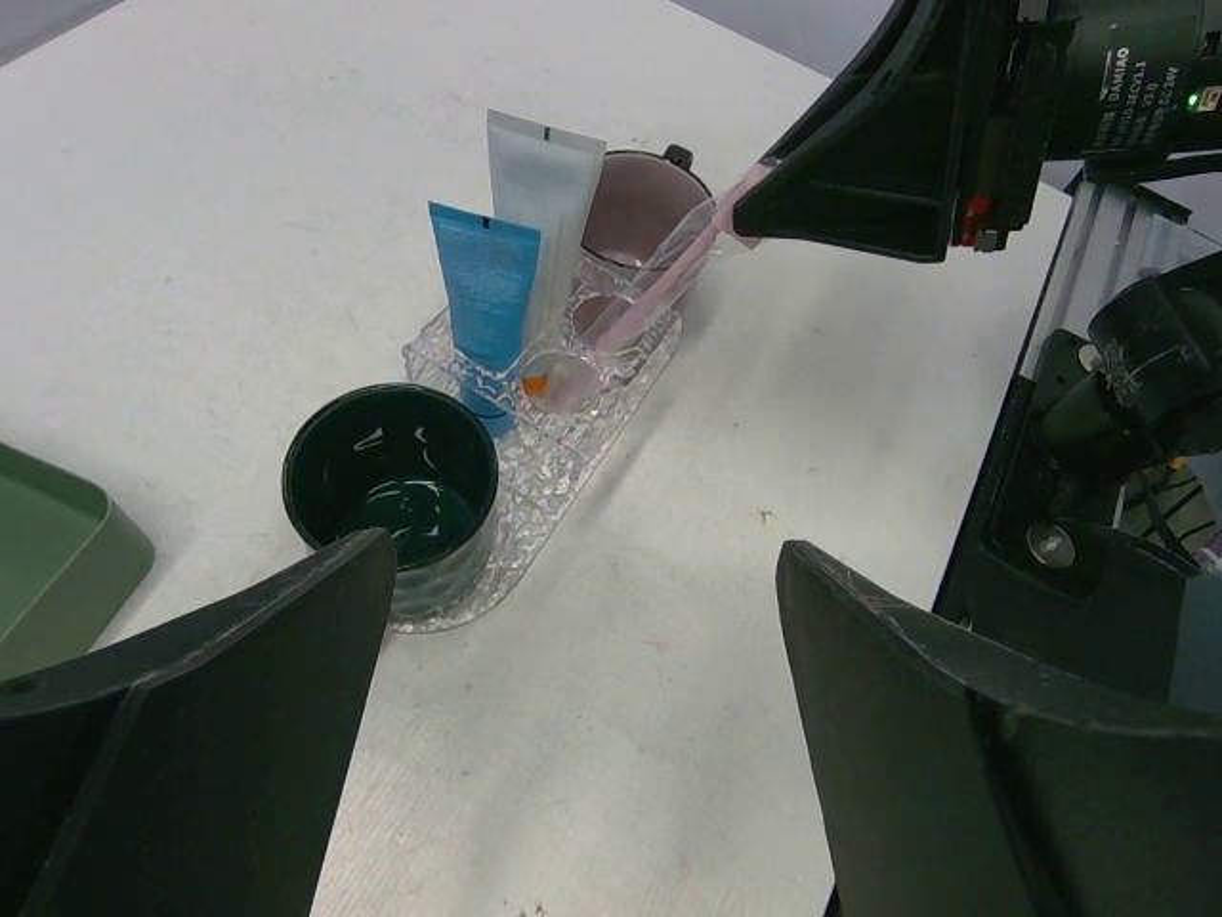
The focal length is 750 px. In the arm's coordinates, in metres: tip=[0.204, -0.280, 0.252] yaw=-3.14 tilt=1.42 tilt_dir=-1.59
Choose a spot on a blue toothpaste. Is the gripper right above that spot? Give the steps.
Blue toothpaste: at (489, 256)
Spot straight below the gripper: (520, 757)
Gap right in the image ≈ -0.034 m
Gap up in the image ≈ 0.168 m
Image right, in the arm's axes = (cos(yaw), sin(yaw)) = (cos(-3.14), sin(-3.14)) = (-1.000, -0.002)
Image up, in the arm's axes = (-sin(yaw), cos(yaw)) = (0.002, -1.000)
Move = gap right × image right + gap up × image up = -0.034 × (-1.000, -0.002) + 0.168 × (0.002, -1.000) = (0.034, -0.168) m
New position = tip + move = (0.204, -0.280) + (0.034, -0.168) = (0.238, -0.448) m
Distance to move = √(0.034² + (-0.168)²) = 0.171 m
Lined up (within 0.02 m)? 0.171 ≥ 0.02, so no
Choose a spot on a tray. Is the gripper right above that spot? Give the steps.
Tray: at (73, 520)
Spot straight below the gripper: (520, 757)
Gap right in the image ≈ -0.229 m
Gap up in the image ≈ 0.098 m
Image right, in the arm's axes = (cos(yaw), sin(yaw)) = (cos(-3.14), sin(-3.14)) = (-1.000, -0.002)
Image up, in the arm's axes = (-sin(yaw), cos(yaw)) = (0.002, -1.000)
Move = gap right × image right + gap up × image up = -0.229 × (-1.000, -0.002) + 0.098 × (0.002, -1.000) = (0.229, -0.098) m
New position = tip + move = (0.204, -0.280) + (0.229, -0.098) = (0.433, -0.378) m
Distance to move = √(0.229² + (-0.098)²) = 0.249 m
Lined up (within 0.02 m)? 0.249 ≥ 0.02, so no
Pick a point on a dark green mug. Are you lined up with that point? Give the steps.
Dark green mug: at (396, 459)
Spot straight below the gripper: (520, 757)
Gap right in the image ≈ -0.074 m
Gap up in the image ≈ 0.130 m
Image right, in the arm's axes = (cos(yaw), sin(yaw)) = (cos(-3.14), sin(-3.14)) = (-1.000, -0.002)
Image up, in the arm's axes = (-sin(yaw), cos(yaw)) = (0.002, -1.000)
Move = gap right × image right + gap up × image up = -0.074 × (-1.000, -0.002) + 0.130 × (0.002, -1.000) = (0.074, -0.130) m
New position = tip + move = (0.204, -0.280) + (0.074, -0.130) = (0.278, -0.410) m
Distance to move = √(0.074² + (-0.130)²) = 0.150 m
Lined up (within 0.02 m)? 0.150 ≥ 0.02, so no
